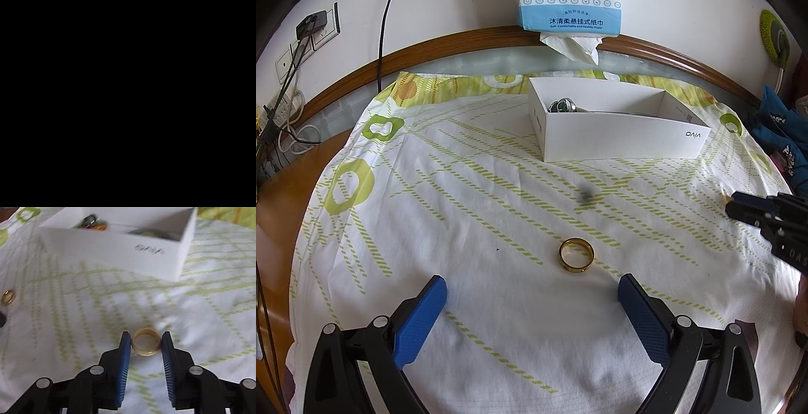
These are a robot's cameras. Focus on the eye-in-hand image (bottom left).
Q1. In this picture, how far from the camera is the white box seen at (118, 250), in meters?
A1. 0.163 m.

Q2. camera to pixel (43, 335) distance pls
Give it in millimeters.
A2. 146 mm.

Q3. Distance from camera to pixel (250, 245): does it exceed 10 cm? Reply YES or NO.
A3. YES.

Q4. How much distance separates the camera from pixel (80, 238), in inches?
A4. 6.8 in.

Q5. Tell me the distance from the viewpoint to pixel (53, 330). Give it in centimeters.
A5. 14.8 cm.

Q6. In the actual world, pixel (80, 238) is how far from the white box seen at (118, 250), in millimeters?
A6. 47 mm.

